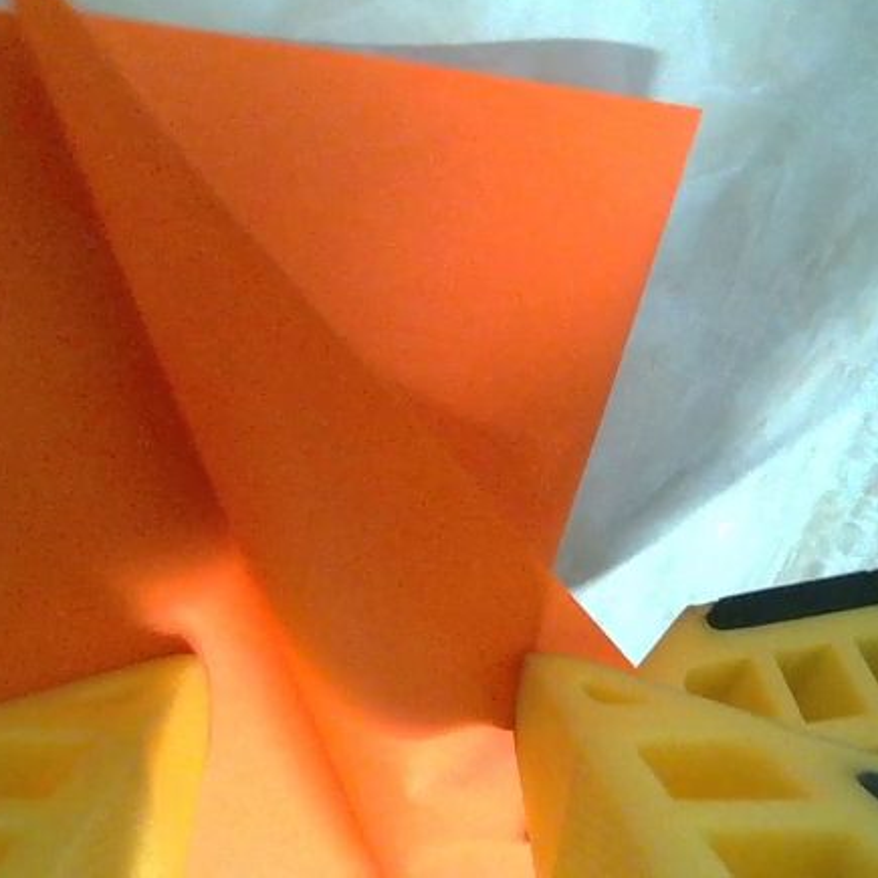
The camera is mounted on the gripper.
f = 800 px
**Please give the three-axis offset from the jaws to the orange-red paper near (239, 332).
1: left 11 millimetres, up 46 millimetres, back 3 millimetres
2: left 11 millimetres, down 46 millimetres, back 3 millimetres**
1

